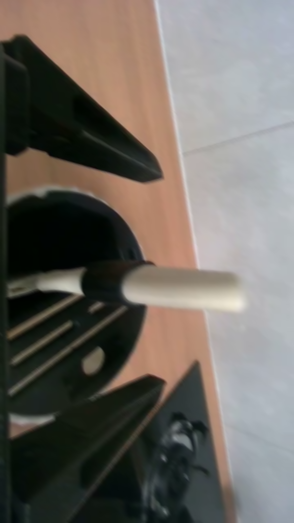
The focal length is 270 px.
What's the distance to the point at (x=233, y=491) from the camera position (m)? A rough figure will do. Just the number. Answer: 0.87
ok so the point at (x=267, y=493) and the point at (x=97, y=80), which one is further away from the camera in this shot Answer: point at (x=267, y=493)
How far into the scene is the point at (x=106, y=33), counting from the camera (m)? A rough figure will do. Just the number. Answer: 0.44
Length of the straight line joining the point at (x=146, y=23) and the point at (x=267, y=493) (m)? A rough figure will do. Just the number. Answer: 1.22
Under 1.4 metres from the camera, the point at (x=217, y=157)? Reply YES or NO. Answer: YES
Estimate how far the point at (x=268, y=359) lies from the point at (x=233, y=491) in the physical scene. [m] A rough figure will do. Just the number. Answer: 0.57
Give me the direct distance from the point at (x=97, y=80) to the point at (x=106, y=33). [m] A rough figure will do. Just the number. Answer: 0.09
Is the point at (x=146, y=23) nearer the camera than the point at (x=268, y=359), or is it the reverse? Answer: point at (x=146, y=23)
